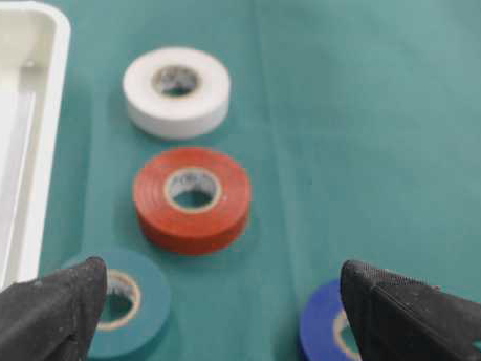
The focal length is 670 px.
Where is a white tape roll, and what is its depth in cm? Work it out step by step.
Position in the image: (176, 86)
Opposite edges: (125, 93), (230, 93)
Span in the image = 230 − 125 = 105 px
True span ≈ 7.3 cm
Depth = focal length × true span ÷ span in the image = 670 × 7.3 ÷ 105 = 46.6 cm
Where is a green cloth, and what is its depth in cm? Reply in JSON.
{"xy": [392, 128], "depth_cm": 48.3}
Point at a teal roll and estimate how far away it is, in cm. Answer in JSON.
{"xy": [136, 280], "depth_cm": 37.3}
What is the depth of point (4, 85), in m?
0.487
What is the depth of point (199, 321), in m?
0.382
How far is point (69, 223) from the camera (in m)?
0.418
